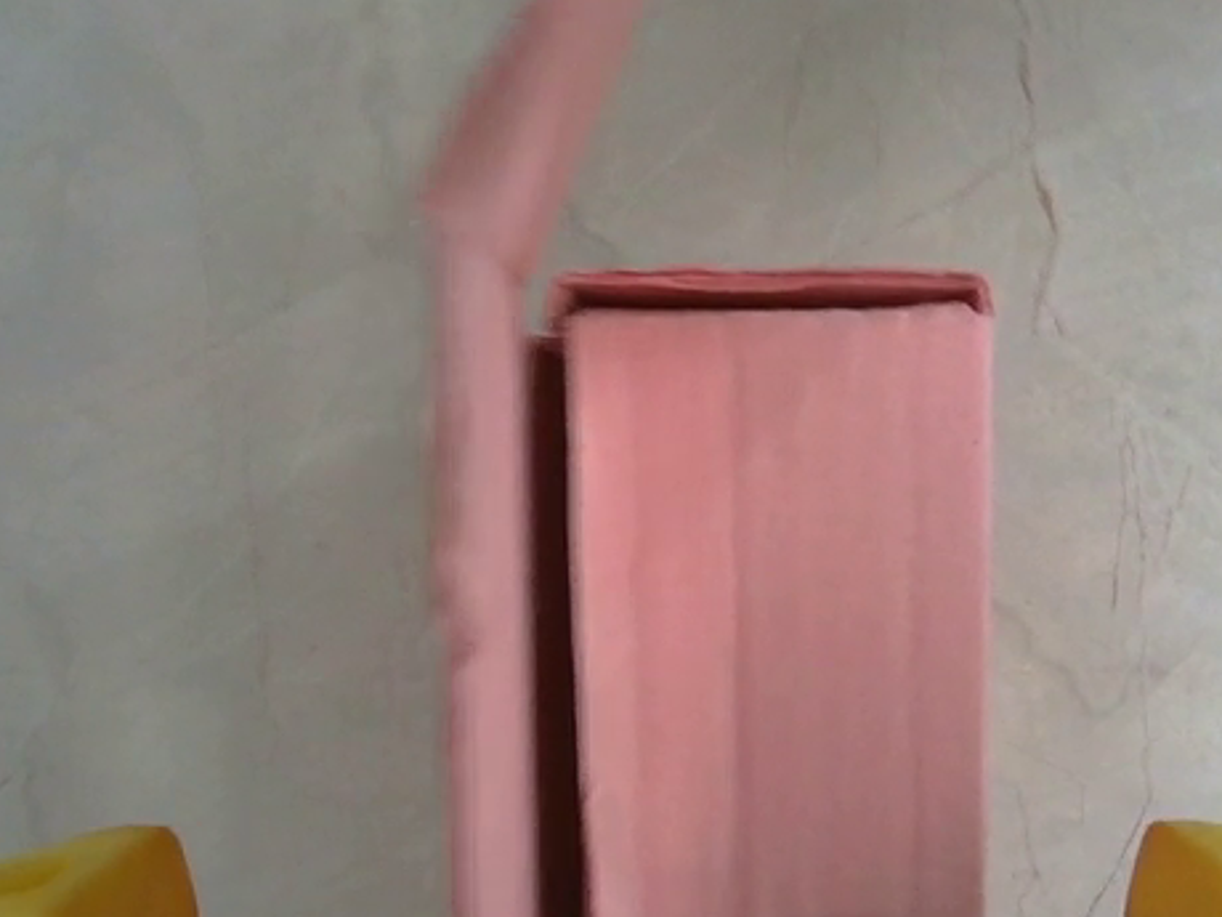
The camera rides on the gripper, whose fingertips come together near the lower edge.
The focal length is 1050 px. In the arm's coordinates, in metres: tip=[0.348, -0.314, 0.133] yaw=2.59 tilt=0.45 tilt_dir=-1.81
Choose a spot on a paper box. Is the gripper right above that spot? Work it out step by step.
Paper box: pixel (771, 700)
Spot straight below the gripper: (657, 884)
Error right in the image ≈ 0.011 m
Error up in the image ≈ 0.017 m
Image right, in the arm's axes = (cos(yaw), sin(yaw)) = (cos(2.59), sin(2.59)) = (-0.852, 0.524)
Image up, in the arm's axes = (-sin(yaw), cos(yaw)) = (-0.524, -0.852)
Move = error right × image right + error up × image up = 0.011 × (-0.852, 0.524) + 0.017 × (-0.524, -0.852) = (-0.018, -0.009) m
New position = tip + move = (0.348, -0.314) + (-0.018, -0.009) = (0.330, -0.323) m
Distance to move = √((-0.018)² + (-0.009)²) = 0.02012 m
Lined up (within 0.02 m)? 0.02012 ≥ 0.02, so no
